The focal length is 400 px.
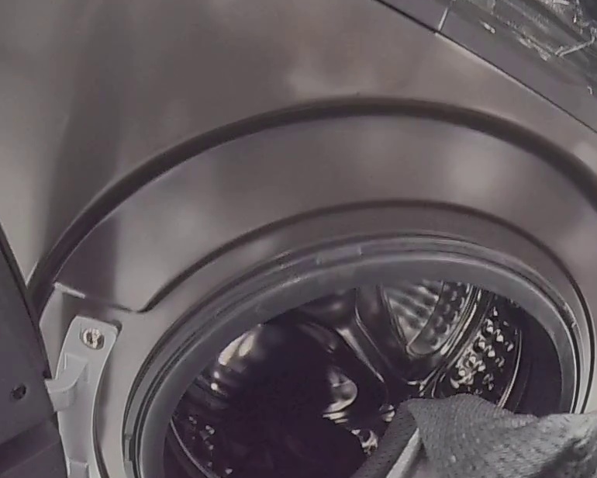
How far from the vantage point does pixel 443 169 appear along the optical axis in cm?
19.2

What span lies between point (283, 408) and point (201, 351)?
387mm

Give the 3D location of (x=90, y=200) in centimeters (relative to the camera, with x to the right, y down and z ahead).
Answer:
(-8.9, -1.4, 17.4)

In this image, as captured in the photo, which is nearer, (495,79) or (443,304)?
(495,79)

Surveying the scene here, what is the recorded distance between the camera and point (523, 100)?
0.557ft

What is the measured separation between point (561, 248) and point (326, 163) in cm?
15.7

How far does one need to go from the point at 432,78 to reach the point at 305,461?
425mm

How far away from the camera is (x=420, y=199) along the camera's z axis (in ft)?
0.65

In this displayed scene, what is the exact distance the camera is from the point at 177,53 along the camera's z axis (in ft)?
0.51

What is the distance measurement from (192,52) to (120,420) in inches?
7.36

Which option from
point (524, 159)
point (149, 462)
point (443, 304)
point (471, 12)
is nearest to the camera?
point (471, 12)

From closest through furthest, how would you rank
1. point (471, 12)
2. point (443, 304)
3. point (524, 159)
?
point (471, 12)
point (524, 159)
point (443, 304)

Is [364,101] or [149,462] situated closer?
[364,101]

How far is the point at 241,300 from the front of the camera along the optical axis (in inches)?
7.86

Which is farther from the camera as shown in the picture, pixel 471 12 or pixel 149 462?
pixel 149 462

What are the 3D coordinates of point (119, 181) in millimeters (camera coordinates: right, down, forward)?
(-76, -22, 173)

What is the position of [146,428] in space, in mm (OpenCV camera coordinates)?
(-87, 101, 219)

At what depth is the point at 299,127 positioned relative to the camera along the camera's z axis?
0.587 feet

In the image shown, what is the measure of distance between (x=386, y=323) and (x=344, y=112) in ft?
1.41

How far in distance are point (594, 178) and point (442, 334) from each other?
43.8 cm

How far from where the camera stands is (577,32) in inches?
5.99

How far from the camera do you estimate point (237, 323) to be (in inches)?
7.95

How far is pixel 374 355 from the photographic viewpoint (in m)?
0.57
